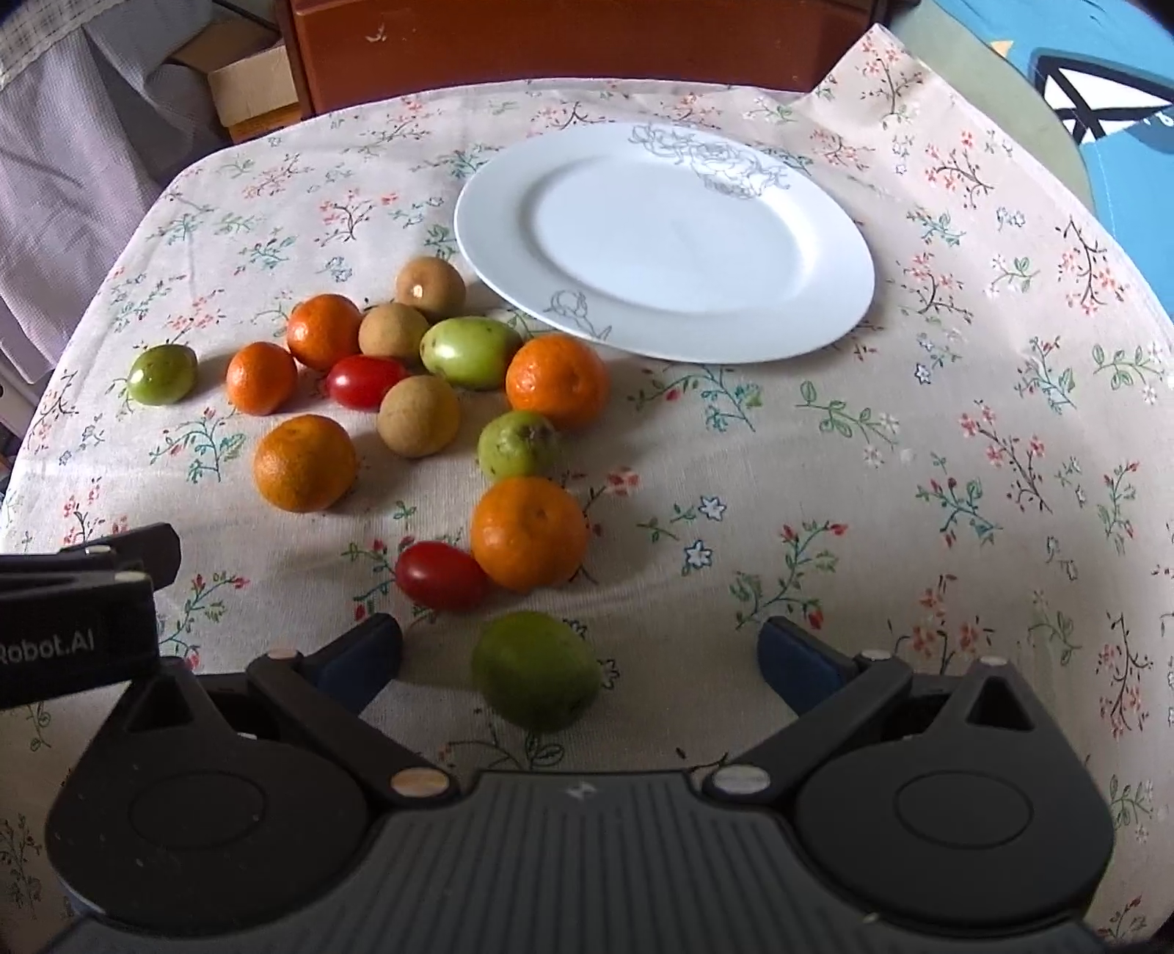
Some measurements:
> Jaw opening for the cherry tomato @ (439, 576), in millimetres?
19
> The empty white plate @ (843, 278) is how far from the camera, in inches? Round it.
9
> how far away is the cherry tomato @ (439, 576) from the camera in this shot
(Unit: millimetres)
147
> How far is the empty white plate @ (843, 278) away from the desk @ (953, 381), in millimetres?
70
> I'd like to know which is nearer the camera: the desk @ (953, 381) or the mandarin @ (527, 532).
mandarin
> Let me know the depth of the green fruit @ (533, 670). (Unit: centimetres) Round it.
12
